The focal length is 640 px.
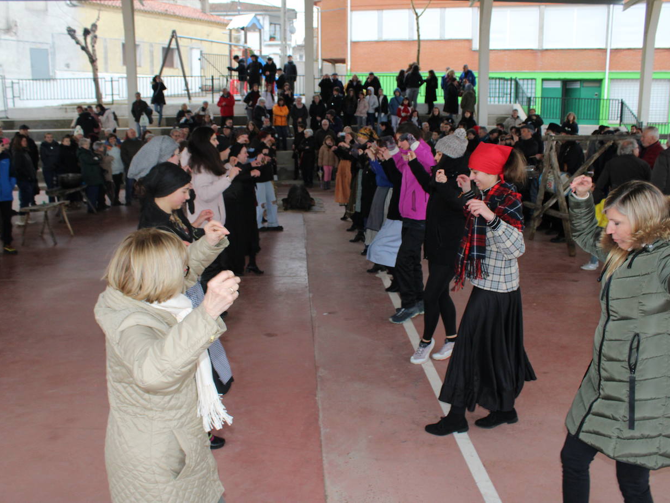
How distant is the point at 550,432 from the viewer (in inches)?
162

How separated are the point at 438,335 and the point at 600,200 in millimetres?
4041

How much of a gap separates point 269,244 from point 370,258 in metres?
3.48

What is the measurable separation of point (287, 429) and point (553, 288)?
434cm

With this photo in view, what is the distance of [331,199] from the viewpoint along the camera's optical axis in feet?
48.9

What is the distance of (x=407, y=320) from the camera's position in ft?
20.5

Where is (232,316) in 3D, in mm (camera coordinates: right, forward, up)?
(-1030, 6486, -656)

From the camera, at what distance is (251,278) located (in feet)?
26.0

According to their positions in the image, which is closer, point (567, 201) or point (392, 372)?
point (392, 372)

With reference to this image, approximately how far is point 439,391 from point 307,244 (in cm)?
540

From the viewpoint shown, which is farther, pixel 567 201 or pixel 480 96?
pixel 480 96

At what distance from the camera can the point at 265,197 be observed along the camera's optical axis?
10.5 meters

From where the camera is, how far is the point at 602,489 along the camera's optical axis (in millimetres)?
3521

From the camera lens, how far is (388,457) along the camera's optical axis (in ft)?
12.6

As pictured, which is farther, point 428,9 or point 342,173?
point 428,9

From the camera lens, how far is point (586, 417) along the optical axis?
270cm

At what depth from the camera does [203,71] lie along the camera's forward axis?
93.5 ft

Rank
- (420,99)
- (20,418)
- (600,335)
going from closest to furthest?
(600,335) < (20,418) < (420,99)

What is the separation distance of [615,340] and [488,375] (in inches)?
58.0

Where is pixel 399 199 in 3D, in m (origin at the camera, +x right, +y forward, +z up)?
(0.60, 5.96, 0.49)

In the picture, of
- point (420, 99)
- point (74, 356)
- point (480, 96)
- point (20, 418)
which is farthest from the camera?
point (420, 99)

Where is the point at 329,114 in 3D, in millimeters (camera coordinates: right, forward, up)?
(-155, 18109, 3854)

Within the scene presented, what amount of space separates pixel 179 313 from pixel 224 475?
173 centimetres
